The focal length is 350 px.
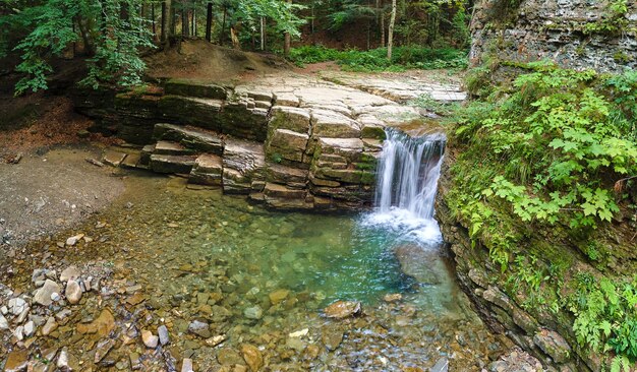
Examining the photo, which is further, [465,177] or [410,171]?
[410,171]

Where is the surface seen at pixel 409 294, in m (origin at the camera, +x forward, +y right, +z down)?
(5.67, 1.49, 1.77)

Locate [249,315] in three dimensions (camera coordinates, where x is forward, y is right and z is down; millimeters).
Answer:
(5129, -1018, 1922)

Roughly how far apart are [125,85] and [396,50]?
1463 cm

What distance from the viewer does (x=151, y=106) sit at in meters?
10.1

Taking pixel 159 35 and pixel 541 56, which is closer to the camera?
pixel 541 56

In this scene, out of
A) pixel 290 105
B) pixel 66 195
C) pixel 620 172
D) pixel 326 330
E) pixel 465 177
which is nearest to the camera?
pixel 620 172

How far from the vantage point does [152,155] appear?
9.21 m

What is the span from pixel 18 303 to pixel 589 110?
795cm

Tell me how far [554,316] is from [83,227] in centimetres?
792

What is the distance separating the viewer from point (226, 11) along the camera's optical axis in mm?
15680

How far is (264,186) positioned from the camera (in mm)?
8508

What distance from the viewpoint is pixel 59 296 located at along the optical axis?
500cm

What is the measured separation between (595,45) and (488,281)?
3.87m

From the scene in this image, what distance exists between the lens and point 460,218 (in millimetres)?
5617

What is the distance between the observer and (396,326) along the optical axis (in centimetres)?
501

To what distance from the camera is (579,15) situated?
214 inches

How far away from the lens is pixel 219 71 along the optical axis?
12.3 m

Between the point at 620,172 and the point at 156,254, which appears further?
the point at 156,254

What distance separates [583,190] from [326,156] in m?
5.05

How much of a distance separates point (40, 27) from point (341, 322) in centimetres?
885

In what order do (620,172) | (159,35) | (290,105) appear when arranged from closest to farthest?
(620,172) < (290,105) < (159,35)

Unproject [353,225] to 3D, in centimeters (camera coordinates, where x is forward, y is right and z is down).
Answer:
(784, 80, 89)
